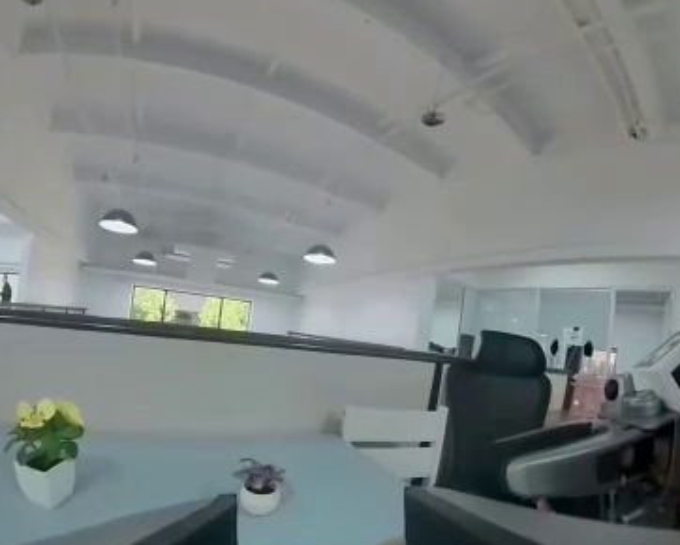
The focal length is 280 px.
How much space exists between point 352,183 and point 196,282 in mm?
3535

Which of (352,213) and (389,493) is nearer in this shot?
(389,493)

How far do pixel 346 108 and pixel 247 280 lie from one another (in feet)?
12.303

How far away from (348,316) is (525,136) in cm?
399.1

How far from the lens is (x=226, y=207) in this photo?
16.248 ft

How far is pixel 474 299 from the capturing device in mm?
5095

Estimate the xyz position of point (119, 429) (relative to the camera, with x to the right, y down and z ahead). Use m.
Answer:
(-0.509, 0.331, 0.466)

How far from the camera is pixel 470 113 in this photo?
9.873 feet

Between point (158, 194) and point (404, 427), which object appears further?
point (158, 194)

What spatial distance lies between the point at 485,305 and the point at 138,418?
5508 millimetres

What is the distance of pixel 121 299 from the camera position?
471.9cm

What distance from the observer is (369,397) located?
2.754 feet

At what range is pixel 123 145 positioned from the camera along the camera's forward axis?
3.483 metres

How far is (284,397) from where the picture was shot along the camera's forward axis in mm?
695

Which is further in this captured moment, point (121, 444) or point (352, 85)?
point (352, 85)

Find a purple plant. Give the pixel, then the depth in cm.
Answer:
(262,482), 31.9 cm

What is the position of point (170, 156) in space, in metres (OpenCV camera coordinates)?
(-2.486, -1.863, 3.907)

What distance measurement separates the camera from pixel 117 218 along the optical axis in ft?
10.429
